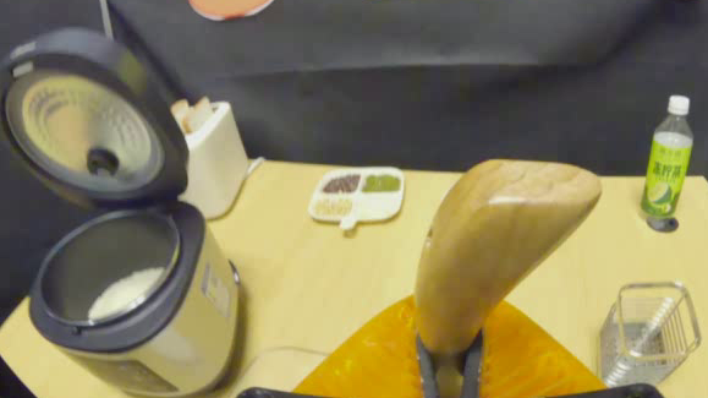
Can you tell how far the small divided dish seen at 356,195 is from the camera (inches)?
It's roughly 26.8 inches from the lens.
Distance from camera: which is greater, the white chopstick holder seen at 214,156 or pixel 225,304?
The white chopstick holder seen at 214,156 is the more distant one.
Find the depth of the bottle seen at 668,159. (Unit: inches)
The depth is 16.1 inches.
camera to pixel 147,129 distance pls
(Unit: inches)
Estimated at 13.9 inches.
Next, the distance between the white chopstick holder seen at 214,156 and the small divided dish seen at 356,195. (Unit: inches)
10.3 inches
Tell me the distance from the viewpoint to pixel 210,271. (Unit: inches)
It's roughly 15.5 inches from the lens.
